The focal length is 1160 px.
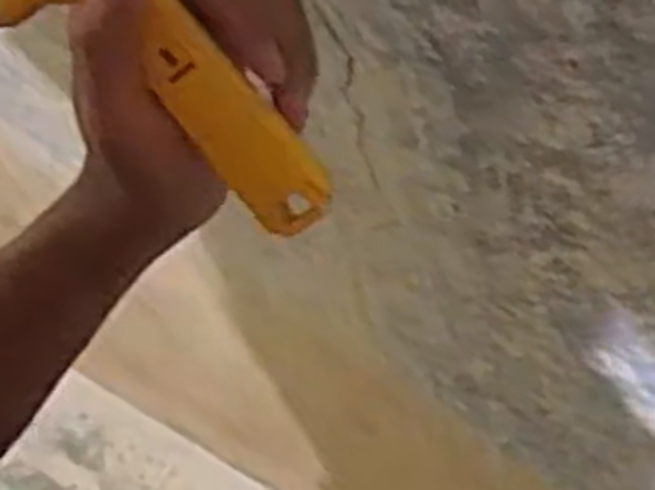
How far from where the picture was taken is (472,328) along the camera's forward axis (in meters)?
0.775

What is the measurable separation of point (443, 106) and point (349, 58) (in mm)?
57

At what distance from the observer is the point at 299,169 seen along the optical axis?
41.8cm

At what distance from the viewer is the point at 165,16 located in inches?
15.58

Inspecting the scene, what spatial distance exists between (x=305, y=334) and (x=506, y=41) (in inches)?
20.21

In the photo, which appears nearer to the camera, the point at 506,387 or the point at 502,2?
the point at 502,2

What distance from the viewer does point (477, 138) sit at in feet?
1.919

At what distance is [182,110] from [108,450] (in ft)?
4.741

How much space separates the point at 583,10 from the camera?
17.88 inches

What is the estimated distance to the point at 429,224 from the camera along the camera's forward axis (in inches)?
27.31

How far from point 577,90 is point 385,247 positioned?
0.277 m

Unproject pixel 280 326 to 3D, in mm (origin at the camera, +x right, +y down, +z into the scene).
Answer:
(-38, 69, 1003)

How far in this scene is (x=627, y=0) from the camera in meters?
0.433

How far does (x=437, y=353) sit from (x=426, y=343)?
0.012 meters

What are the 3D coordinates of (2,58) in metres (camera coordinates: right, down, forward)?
(-0.248, -0.145, 0.956)

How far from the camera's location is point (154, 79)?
0.409 m

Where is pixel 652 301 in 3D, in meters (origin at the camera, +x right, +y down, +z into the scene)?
(0.174, 0.030, 0.606)

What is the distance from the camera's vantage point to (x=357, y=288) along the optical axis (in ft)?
2.728

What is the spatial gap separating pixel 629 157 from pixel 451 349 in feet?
1.108
